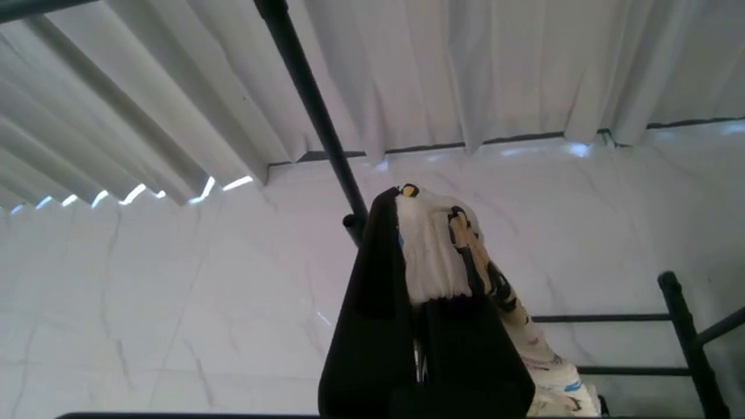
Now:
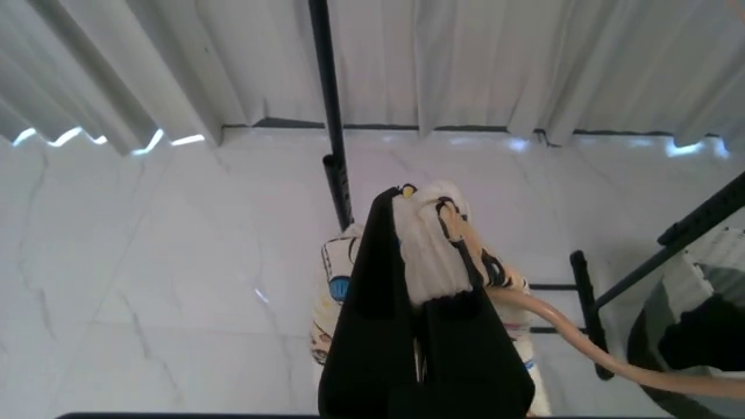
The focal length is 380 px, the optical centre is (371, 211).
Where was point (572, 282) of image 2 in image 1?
[664, 310]
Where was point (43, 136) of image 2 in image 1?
[114, 197]
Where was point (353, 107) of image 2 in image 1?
[393, 132]
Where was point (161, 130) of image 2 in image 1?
[212, 178]
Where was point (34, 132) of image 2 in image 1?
[106, 193]
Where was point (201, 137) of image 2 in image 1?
[250, 179]
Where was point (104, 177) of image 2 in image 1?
[166, 227]
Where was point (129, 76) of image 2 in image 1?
[177, 132]
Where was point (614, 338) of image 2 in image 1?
[729, 382]
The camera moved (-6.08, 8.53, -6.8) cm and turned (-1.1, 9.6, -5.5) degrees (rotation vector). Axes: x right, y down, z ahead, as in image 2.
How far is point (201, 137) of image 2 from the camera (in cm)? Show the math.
Same point in image 1: (250, 179)
Lens distortion: small
With the camera's turn undone = (250, 179) rotated by (1.1, -9.6, 5.5) degrees = (179, 154)
Parallax in x = 179 - 201 = -22 px
Pixels from centre = 179 - 371 = -192 px
Depth = (focal length * move right - pixels from centre * move ahead) / parallax = (380 * (-6.08) - (-192) * (-6.8)) / (-22) = (-2310.4 - 1305.6) / (-22) = -3616 / (-22) = 164.4 cm
